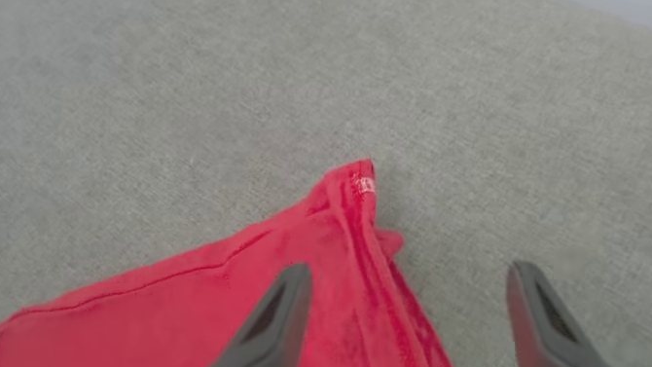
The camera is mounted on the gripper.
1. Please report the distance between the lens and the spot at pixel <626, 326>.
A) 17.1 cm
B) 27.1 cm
A) 17.1 cm
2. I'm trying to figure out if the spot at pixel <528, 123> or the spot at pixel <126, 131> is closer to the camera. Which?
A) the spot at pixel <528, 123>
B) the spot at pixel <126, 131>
A) the spot at pixel <528, 123>
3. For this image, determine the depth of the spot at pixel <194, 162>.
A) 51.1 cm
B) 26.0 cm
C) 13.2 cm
B) 26.0 cm
